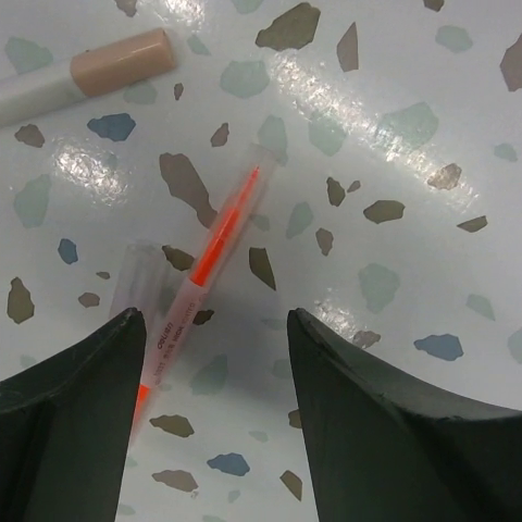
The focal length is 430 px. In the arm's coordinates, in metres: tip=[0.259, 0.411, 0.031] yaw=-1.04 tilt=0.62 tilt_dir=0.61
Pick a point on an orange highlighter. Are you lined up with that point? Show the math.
Orange highlighter: at (162, 350)
Where the gripper would land if it went straight down: (217, 303)
Offset right in the picture ≈ -0.020 m
Offset up in the picture ≈ -0.016 m
Picture right, in the arm's axes = (cos(yaw), sin(yaw)) = (cos(-1.04), sin(-1.04)) = (0.506, -0.862)
Picture up, in the arm's axes = (-sin(yaw), cos(yaw)) = (0.862, 0.506)
Move = offset right · picture right + offset up · picture up = -0.020 · (0.506, -0.862) + (-0.016) · (0.862, 0.506) = (-0.024, 0.009) m
Target = tip + move = (0.259, 0.411) + (-0.024, 0.009) = (0.235, 0.420) m
Length of the move = √((-0.024)² + 0.009²) = 0.026 m
Lined up (within 0.02 m)? 0.026 ≥ 0.02, so no
